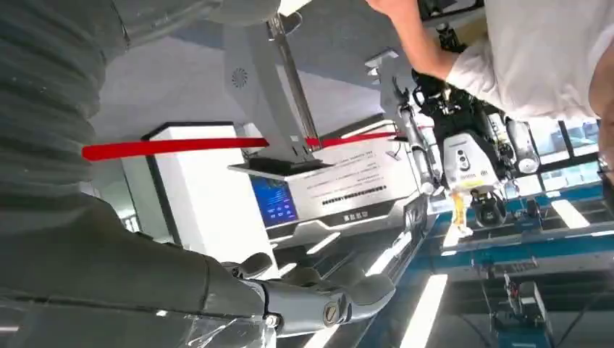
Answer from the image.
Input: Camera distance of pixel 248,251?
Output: In this image, the depth of pixel 248,251 is roughly 12.8 feet.
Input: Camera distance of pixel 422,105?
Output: In this image, the depth of pixel 422,105 is roughly 6.7 feet.
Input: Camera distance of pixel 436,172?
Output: In this image, the depth of pixel 436,172 is roughly 7.0 feet.
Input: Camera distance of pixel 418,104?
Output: In this image, the depth of pixel 418,104 is roughly 7.0 feet.
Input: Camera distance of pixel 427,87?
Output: In this image, the depth of pixel 427,87 is roughly 6.6 feet.
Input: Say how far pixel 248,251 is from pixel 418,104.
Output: The straight-line distance between pixel 248,251 and pixel 418,104 is 8.9 feet.
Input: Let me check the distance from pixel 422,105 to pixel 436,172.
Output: Straight-line distance, pixel 422,105 to pixel 436,172: 1.5 feet.
